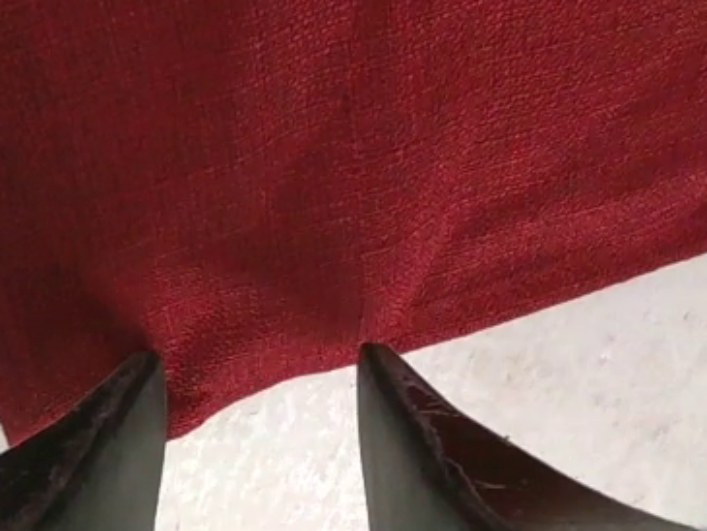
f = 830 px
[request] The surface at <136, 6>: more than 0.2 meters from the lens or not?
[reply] No.
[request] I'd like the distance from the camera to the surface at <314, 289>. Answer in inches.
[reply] That's 6 inches.
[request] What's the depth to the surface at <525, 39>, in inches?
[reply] Maybe 5 inches.
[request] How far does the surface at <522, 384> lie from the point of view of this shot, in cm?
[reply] 20 centimeters.
